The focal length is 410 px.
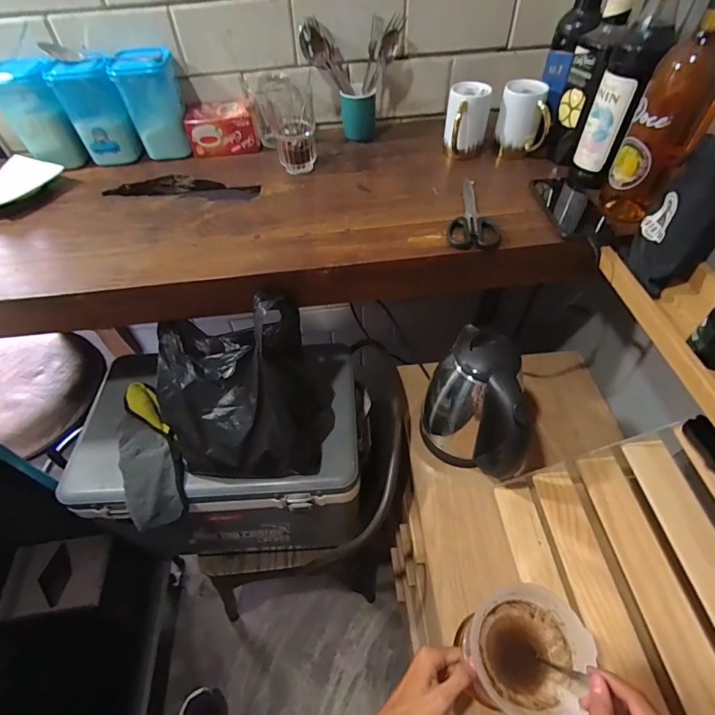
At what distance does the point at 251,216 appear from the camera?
0.63m

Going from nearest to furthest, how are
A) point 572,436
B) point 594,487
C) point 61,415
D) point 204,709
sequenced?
point 594,487, point 572,436, point 61,415, point 204,709

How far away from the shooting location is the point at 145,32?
0.66 meters

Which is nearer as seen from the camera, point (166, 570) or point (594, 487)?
point (594, 487)

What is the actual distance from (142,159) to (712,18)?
2.717ft

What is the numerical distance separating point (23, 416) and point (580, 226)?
3.628ft

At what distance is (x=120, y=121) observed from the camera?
0.71 metres

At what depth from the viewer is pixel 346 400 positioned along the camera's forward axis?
29.03 inches

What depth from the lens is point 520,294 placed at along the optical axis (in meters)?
1.04

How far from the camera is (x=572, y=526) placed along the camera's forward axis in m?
0.59

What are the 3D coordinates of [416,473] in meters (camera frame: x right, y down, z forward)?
(0.101, 0.199, 0.706)

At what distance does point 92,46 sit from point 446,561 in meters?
1.00

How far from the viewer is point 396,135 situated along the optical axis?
2.605 feet

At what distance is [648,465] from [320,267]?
1.714ft

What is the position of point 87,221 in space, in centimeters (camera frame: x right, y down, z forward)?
(-44.7, -22.6, 67.9)

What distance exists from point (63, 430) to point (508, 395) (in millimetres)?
865

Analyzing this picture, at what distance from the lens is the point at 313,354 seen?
79.4 centimetres

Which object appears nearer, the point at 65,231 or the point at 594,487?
the point at 594,487

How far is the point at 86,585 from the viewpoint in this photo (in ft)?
3.01

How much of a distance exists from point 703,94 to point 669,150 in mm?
60

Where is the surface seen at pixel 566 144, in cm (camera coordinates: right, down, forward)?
(34.2, -35.0, 67.3)

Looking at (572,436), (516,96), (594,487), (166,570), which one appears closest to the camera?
(594,487)

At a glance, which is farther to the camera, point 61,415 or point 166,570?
point 166,570
